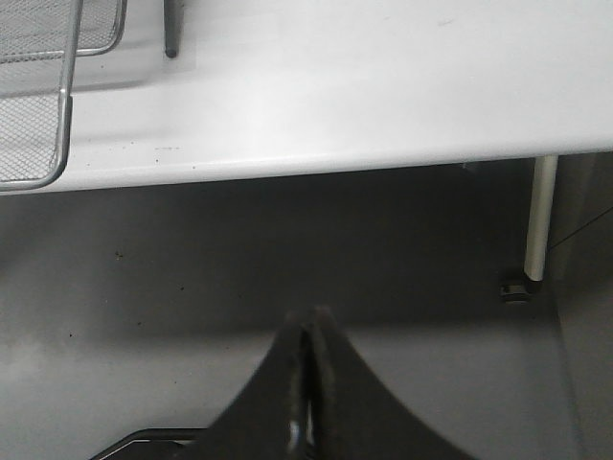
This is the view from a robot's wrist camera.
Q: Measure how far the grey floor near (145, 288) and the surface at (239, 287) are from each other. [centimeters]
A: roughly 23.4 centimeters
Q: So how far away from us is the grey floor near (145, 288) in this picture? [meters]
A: 1.150 meters from the camera.
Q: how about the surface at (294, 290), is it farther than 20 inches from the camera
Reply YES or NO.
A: YES
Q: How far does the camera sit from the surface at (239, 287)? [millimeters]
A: Close to 1124 millimeters.
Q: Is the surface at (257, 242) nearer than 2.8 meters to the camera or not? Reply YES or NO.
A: YES
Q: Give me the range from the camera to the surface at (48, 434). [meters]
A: Its depth is about 1.064 meters.
